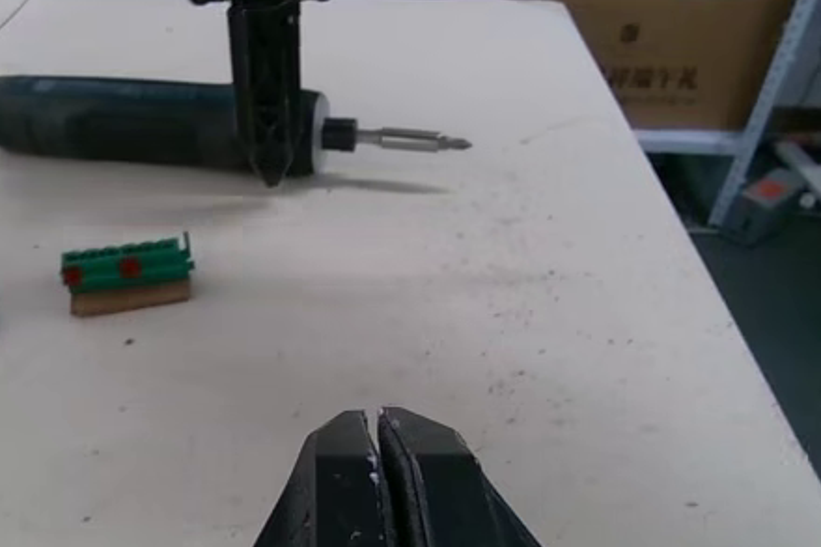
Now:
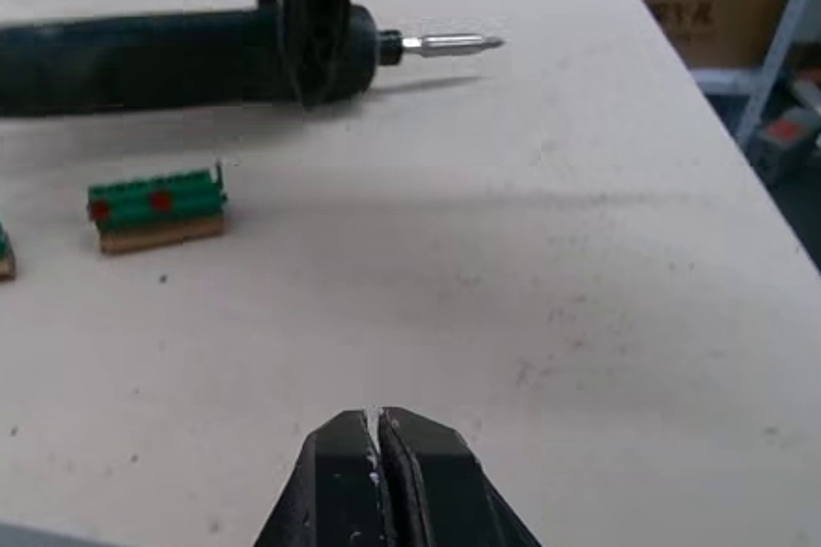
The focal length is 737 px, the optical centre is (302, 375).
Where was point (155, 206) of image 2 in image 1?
[124, 274]
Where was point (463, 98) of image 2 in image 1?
[427, 172]
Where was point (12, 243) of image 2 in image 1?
out of view
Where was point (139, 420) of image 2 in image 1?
[93, 482]
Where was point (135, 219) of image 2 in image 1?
[105, 284]
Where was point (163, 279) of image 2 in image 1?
[129, 342]
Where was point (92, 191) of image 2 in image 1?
[66, 257]
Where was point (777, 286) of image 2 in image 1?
[709, 363]
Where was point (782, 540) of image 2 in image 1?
out of view
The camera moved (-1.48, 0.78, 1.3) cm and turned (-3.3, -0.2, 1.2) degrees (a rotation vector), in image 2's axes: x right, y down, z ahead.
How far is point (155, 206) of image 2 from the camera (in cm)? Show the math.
Match in image 1: (124, 274)
Lens distortion: small
With the camera's turn undone = (124, 274) rotated by (3.3, 0.2, -1.2) degrees = (123, 234)
Disparity in x = 123 - 155 = -32 px
Pixels from centre = 123 - 302 = -179 px
Depth = (focal length * move right - pixels from centre * move ahead) / disparity = (737 * (-1.48) - (-179) * 1.3) / (-32) = (-1090.76 - (-232.7)) / (-32) = -858.06 / (-32) = 26.8 cm
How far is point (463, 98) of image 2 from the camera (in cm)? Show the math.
Match in image 1: (427, 172)
Lens distortion: small
With the camera's turn undone = (427, 172) rotated by (3.3, 0.2, -1.2) degrees = (427, 123)
Disparity in x = 427 - 463 = -36 px
Pixels from centre = 427 - 302 = 125 px
Depth = (focal length * move right - pixels from centre * move ahead) / disparity = (737 * (-1.48) - 125 * 1.3) / (-36) = (-1090.76 - 162.5) / (-36) = -1253.26 / (-36) = 34.8 cm
